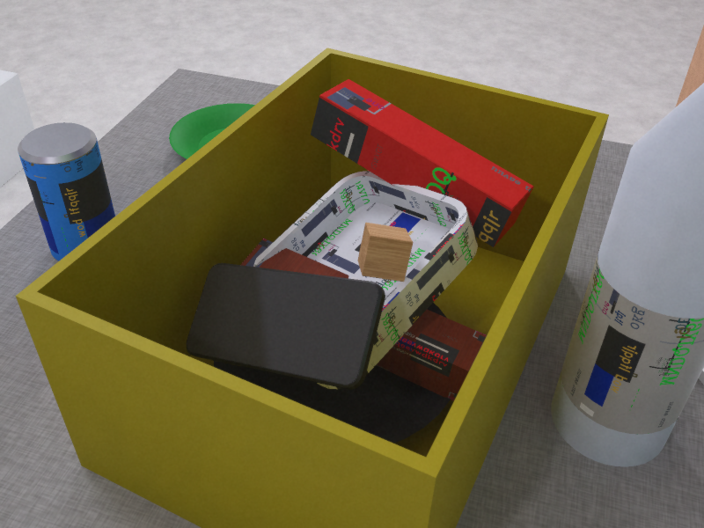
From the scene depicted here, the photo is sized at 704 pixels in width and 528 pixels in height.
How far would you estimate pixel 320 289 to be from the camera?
486 mm

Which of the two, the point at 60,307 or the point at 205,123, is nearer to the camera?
the point at 60,307

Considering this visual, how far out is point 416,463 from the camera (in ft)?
1.12

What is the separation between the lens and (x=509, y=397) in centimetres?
57.4

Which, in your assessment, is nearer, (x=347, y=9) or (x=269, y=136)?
(x=269, y=136)

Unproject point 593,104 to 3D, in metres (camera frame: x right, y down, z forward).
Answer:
(0.856, -0.566, 2.585)

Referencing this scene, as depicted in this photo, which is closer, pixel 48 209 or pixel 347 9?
pixel 48 209

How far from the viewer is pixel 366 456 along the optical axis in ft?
1.15

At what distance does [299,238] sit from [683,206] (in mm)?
297

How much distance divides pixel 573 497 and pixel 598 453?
1.57 inches

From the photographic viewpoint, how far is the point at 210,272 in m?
0.54

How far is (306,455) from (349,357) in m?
0.09

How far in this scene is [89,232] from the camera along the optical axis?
67.2 centimetres

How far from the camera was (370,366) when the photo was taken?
499 millimetres

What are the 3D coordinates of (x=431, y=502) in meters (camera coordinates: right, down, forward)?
(0.038, 0.114, 0.349)

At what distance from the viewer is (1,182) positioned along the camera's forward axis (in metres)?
2.13

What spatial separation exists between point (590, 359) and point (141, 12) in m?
3.05
